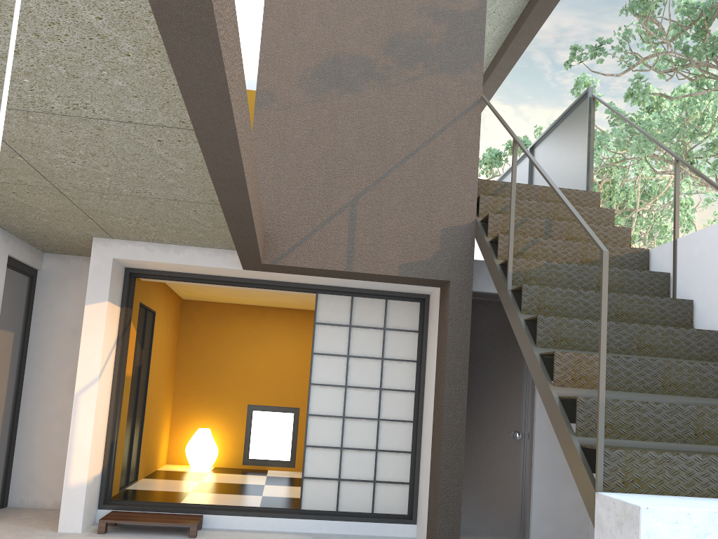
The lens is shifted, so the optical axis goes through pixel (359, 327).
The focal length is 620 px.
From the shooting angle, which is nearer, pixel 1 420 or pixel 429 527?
pixel 429 527

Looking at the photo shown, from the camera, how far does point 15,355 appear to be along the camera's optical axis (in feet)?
16.9

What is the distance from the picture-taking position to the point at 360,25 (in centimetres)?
481

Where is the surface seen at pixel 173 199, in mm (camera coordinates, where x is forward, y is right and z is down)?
(3608, -1081, -748)

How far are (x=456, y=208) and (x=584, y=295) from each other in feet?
4.46

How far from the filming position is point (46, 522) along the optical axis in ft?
15.6

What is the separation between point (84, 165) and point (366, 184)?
2135 millimetres

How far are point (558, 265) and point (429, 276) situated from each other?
1.00 meters

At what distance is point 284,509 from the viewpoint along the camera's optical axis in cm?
514

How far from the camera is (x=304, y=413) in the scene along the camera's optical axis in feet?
25.9

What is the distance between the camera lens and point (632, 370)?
3.25 meters

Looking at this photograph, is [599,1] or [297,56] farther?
[599,1]

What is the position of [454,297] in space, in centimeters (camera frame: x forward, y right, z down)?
(467, 72, -23)

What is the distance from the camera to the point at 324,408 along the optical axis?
17.2ft

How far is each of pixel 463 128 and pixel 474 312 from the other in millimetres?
1461

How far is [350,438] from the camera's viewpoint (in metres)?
5.25

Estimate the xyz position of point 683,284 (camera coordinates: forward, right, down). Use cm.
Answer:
(400, 209, -28)

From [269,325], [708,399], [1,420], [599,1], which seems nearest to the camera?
[708,399]

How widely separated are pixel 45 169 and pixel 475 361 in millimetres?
3361

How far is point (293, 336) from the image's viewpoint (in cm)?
798

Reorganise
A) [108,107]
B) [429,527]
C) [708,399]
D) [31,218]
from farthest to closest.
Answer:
[429,527]
[31,218]
[708,399]
[108,107]

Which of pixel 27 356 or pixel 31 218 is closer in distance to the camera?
pixel 31 218

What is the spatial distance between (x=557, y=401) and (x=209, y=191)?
2160 millimetres
